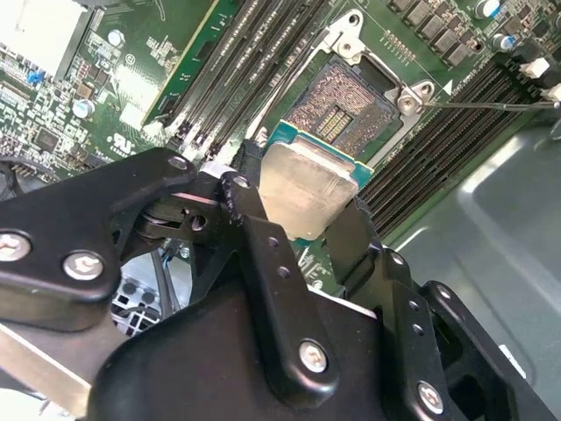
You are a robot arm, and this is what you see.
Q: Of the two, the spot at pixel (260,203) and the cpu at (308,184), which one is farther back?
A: cpu at (308,184)
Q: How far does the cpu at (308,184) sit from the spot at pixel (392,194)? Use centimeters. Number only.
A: 10.3
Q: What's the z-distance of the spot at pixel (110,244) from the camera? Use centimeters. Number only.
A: 6.7
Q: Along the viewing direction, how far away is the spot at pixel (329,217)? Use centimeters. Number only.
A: 15.3
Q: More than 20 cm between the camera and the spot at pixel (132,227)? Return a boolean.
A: False
